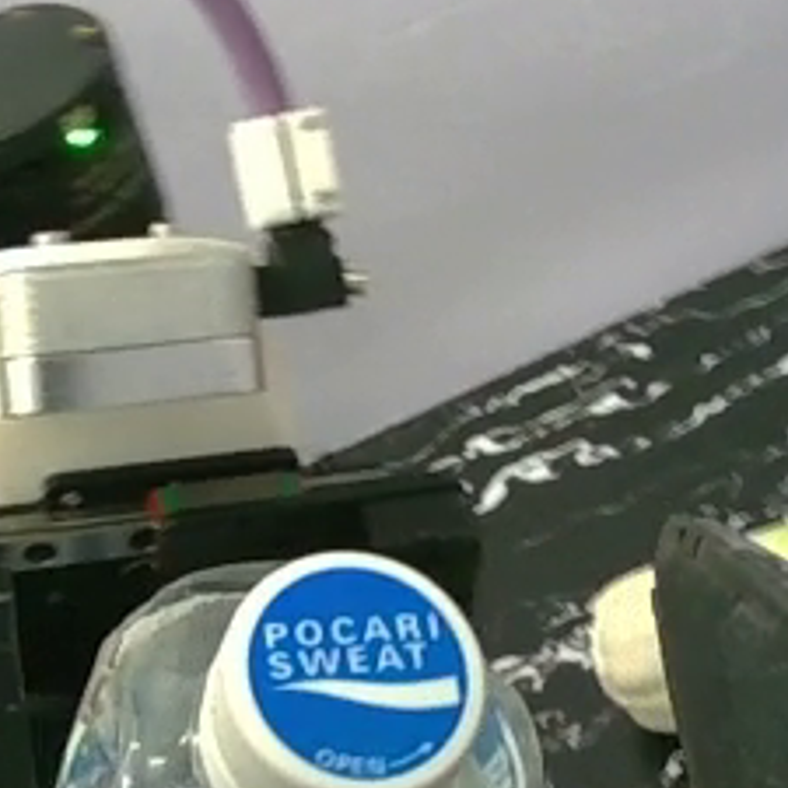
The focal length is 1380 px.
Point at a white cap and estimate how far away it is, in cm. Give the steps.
Position in the image: (344, 698)
Edge pixels: (219, 652), (454, 770)
Span in the image = √((454 - 219)² + (770 - 652)²) = 263 px
Actual span ≈ 2.8 cm
Distance = focal length × actual span / span in the image = 1380 × 2.8 / 263 = 14.7 cm
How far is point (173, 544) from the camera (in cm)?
25.4
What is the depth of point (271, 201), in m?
0.230
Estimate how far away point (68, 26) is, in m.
0.297
